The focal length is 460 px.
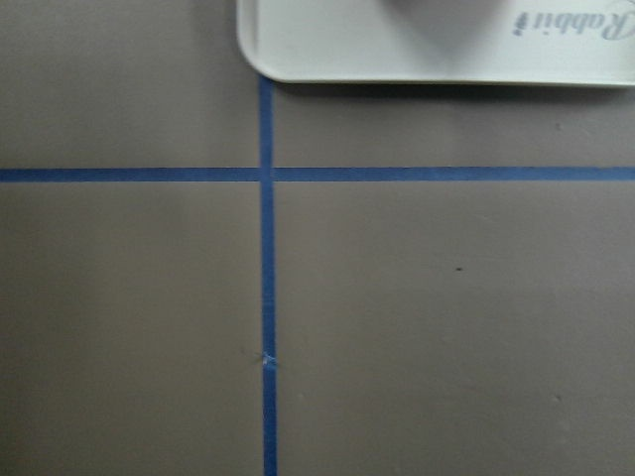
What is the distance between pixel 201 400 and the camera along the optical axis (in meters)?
0.339

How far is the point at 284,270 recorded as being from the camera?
33.3 centimetres

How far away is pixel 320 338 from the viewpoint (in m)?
0.335

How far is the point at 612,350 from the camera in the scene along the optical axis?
0.329m

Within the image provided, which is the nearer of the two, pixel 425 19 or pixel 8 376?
pixel 425 19

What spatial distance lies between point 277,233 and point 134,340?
0.432 ft

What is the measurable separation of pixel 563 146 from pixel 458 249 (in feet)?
0.336

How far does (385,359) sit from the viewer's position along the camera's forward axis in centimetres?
33.4

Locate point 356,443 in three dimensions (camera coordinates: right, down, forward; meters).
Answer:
(0.028, 0.148, 0.337)

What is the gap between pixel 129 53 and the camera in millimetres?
331

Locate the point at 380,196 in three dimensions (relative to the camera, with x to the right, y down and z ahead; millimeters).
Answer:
(45, -31, 329)

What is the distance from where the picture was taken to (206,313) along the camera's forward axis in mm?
336

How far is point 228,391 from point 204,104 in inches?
8.21

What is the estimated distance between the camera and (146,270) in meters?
0.337

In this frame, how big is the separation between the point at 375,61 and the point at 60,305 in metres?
0.289

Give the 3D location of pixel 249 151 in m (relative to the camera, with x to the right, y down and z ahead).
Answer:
(-0.049, -0.064, 0.331)

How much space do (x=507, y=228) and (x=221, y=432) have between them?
0.255m

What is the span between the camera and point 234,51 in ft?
1.077

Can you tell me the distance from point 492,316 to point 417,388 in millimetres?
75
